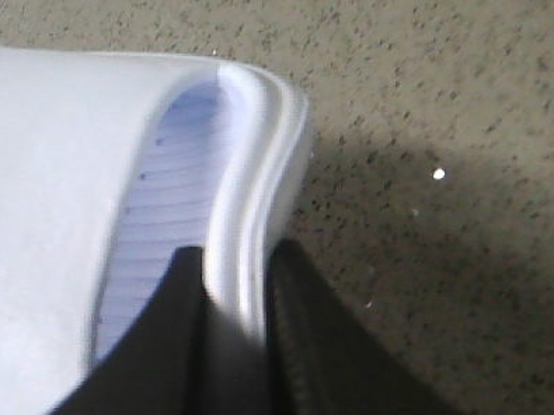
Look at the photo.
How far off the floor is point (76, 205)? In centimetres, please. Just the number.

13.7

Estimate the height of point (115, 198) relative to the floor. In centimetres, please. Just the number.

13.4

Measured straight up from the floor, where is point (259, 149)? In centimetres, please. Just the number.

14.1

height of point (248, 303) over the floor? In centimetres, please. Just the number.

14.4

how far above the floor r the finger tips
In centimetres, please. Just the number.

12.6

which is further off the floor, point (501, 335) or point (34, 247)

point (34, 247)

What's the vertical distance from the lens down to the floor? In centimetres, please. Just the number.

22.5

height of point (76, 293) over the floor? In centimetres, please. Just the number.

13.6

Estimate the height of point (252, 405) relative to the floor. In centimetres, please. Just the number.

14.2

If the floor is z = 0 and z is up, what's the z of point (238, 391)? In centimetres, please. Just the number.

14.3

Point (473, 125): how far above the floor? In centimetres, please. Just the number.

0.0

